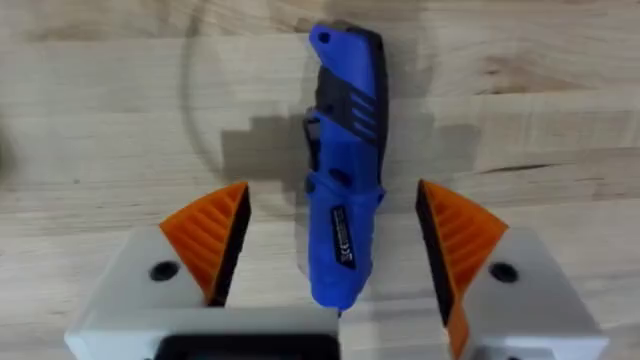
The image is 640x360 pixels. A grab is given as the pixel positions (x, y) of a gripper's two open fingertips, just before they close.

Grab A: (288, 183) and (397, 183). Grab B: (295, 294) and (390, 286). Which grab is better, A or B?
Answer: A

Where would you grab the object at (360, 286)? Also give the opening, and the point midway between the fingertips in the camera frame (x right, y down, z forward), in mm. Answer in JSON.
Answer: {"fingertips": [[288, 175], [397, 171]], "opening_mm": 77, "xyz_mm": [14, -1, 258]}

